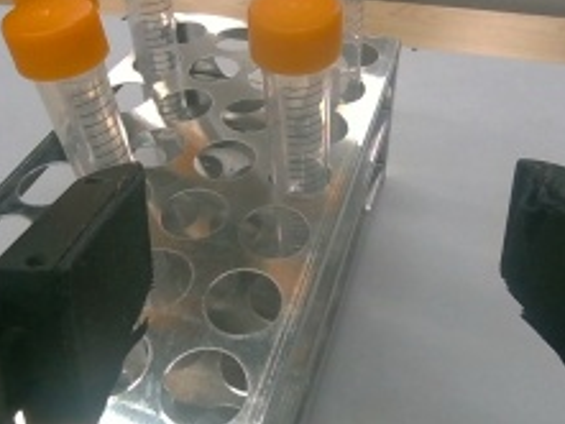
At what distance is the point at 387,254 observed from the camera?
0.786ft

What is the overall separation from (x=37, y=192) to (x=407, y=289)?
143mm

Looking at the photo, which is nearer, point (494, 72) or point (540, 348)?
point (540, 348)

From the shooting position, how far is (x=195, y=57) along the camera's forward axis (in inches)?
8.36

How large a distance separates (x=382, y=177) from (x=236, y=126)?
0.105 metres

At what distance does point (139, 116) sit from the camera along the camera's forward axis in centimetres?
18.5

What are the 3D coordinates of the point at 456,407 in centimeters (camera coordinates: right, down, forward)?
(6.0, 6.7, 19.2)

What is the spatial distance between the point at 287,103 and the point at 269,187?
34 mm

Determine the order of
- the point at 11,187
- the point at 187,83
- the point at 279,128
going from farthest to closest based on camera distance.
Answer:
the point at 187,83, the point at 11,187, the point at 279,128

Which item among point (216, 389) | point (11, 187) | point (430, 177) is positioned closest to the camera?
point (216, 389)

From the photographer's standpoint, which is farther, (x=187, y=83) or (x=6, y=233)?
(x=187, y=83)

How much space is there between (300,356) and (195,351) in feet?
0.095

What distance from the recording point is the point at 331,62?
125 millimetres

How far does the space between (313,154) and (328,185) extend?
0.050ft

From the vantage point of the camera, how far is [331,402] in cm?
19.5

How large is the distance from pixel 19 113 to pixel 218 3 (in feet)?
0.644

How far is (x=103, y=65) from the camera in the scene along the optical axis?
0.130 meters

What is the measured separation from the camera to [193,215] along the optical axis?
0.154 metres

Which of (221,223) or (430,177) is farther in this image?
(430,177)

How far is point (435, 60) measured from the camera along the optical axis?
343 millimetres

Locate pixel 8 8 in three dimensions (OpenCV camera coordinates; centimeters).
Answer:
(-20.3, -15.1, 41.0)

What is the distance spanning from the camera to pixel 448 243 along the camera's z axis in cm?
24.2

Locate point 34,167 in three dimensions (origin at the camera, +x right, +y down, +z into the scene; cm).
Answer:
(-7.7, -1.4, 17.4)
